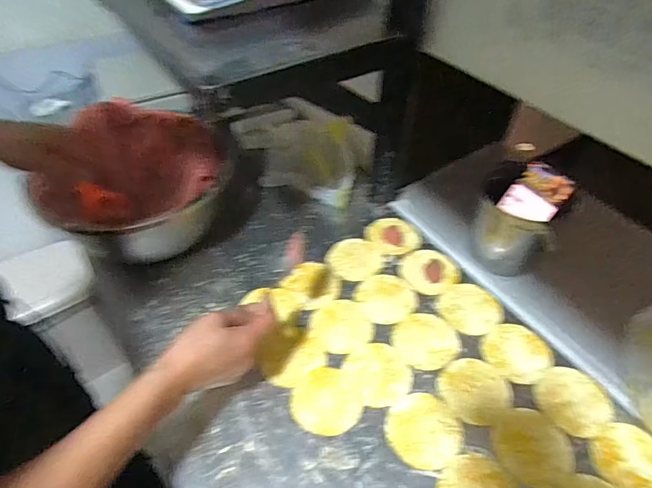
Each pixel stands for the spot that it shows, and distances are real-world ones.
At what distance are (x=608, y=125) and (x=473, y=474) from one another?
40.0cm

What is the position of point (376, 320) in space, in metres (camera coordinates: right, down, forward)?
(0.071, 0.108, 0.602)

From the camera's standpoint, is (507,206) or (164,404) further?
(507,206)

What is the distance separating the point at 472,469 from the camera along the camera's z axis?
47.3 cm

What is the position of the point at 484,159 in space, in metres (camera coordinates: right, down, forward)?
(0.311, -0.166, 0.838)

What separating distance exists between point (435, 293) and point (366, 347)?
0.139 metres

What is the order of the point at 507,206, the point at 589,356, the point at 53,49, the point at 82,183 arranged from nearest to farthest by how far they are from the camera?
the point at 82,183 < the point at 589,356 < the point at 507,206 < the point at 53,49

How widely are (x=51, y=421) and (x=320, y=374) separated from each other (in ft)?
1.025

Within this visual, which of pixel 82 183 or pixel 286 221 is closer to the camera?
pixel 82 183

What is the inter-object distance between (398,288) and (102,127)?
1.518 feet

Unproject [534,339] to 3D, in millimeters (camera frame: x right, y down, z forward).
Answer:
(286, 131, 588)

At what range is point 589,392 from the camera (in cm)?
53.6

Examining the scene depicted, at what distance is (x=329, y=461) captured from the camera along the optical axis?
0.479 meters

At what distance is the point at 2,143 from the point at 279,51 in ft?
1.089

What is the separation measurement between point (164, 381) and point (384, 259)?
15.27 inches

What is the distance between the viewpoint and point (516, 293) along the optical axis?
0.652 m

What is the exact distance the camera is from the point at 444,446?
0.489 metres

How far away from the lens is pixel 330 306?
0.617 m

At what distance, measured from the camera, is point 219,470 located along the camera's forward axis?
469 millimetres

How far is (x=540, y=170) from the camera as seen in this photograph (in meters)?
0.643

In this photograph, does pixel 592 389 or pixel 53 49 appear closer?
pixel 592 389

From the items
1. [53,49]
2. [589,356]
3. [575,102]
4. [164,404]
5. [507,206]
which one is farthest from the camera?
[53,49]

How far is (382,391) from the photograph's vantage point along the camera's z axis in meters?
0.532
